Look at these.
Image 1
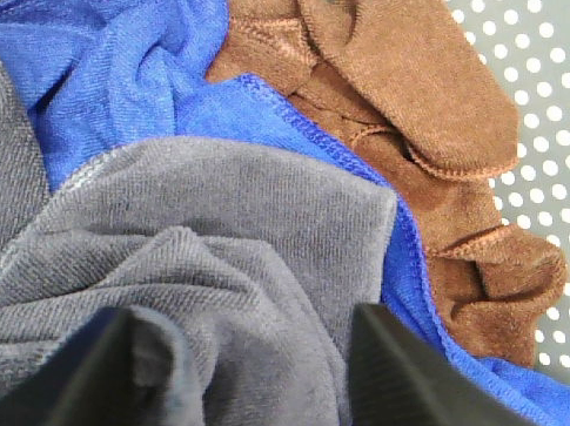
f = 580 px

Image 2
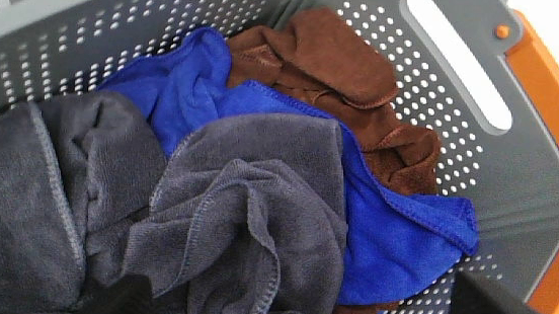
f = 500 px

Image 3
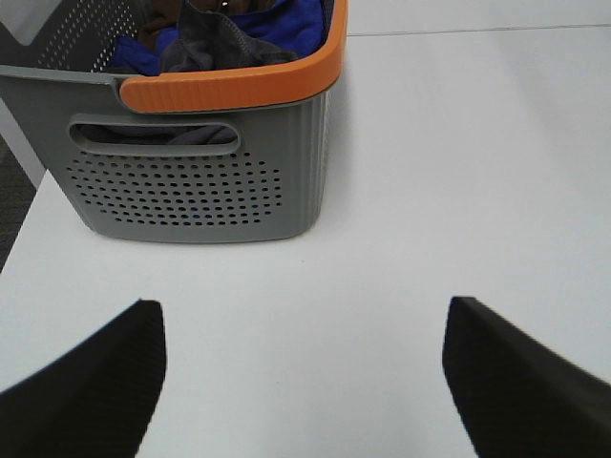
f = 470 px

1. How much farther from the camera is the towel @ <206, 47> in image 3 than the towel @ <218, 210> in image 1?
27.2 centimetres.
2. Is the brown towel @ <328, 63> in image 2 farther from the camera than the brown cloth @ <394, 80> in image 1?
Yes.
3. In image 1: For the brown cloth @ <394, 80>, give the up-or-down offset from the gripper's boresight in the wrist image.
Up: 3.3 centimetres.
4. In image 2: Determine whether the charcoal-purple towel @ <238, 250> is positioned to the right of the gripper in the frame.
No.
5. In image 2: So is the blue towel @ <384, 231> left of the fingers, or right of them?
Right.
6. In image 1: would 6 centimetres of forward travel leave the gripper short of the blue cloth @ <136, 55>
Yes.
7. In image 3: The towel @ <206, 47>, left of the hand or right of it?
Left.
